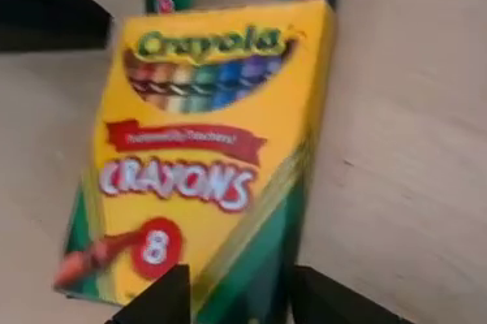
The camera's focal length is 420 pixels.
(1) Sideways distance, fingertips to the crayon box at pixel x=192, y=194? Roughly is fine.
Solution: 15 millimetres to the left
(2) How far ahead of your fingertips is the crayon box at pixel x=192, y=194, counting only the way the gripper faces? Roughly is fine.
Solution: 19 millimetres
(3) To aim at the crayon box at pixel x=192, y=194, must I shift up or down in what my camera sees?
Solution: up
